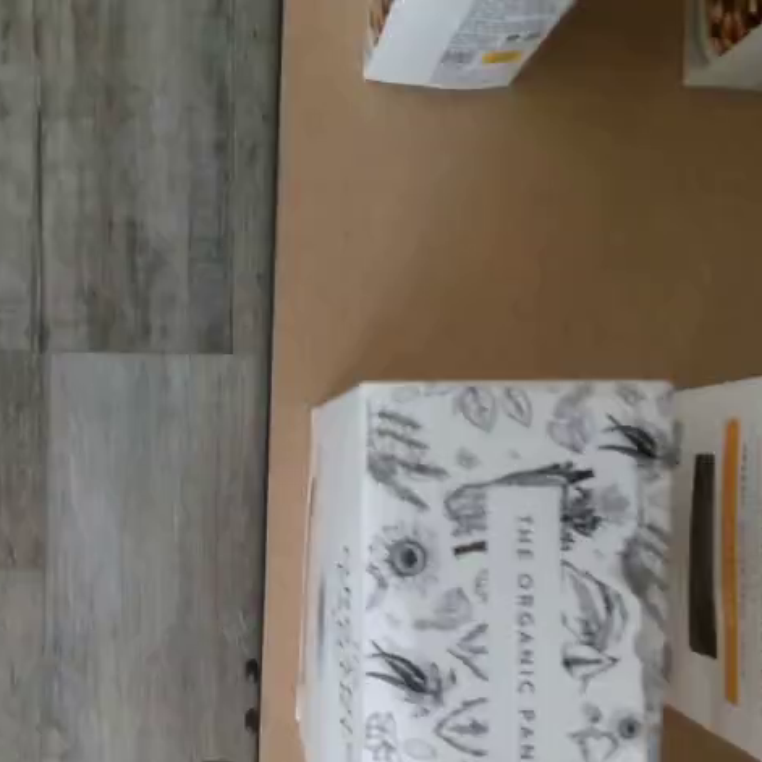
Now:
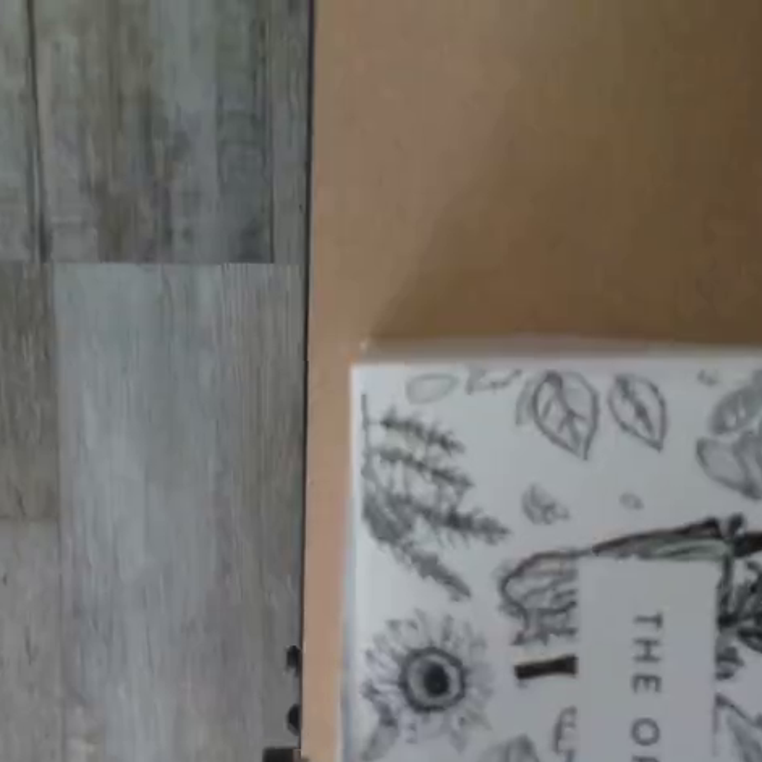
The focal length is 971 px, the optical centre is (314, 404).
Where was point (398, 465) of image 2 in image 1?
[387, 437]
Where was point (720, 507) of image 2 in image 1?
[560, 457]
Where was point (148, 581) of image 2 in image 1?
[119, 620]
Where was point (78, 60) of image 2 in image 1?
[76, 193]
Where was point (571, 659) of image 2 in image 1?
[484, 542]
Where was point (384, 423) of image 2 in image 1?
[379, 414]
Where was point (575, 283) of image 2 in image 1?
[469, 370]
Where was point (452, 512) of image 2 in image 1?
[418, 463]
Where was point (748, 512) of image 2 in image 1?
[575, 460]
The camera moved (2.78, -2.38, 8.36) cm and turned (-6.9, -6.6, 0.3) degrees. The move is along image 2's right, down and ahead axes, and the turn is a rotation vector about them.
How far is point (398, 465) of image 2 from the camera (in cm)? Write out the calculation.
In image 1: (387, 437)
Lens distortion: small
Corrected for the turn = (387, 437) rotated by (6.9, 6.6, -0.3) degrees = (501, 319)
Shift in y = 319 - 465 = -146 px
Pixels from centre = 319 - 404 = -85 px
Depth = (focal length × move down - pixels from centre × move ahead) / shift = (971 × (-2.38) - (-85) × 8.36) / (-146) = (-2310.98 - (-710.6)) / (-146) = -1600.38 / (-146) = 11.0 cm
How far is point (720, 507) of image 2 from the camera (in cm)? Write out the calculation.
In image 1: (560, 457)
Lens distortion: small
Corrected for the turn = (560, 457) rotated by (6.9, 6.6, -0.3) degrees = (684, 338)
Shift in y = 338 - 507 = -169 px
Pixels from centre = 338 - 404 = -66 px
Depth = (focal length × move down - pixels from centre × move ahead) / shift = (971 × (-2.38) - (-66) × 8.36) / (-169) = (-2310.98 - (-551.76)) / (-169) = -1759.22 / (-169) = 10.4 cm
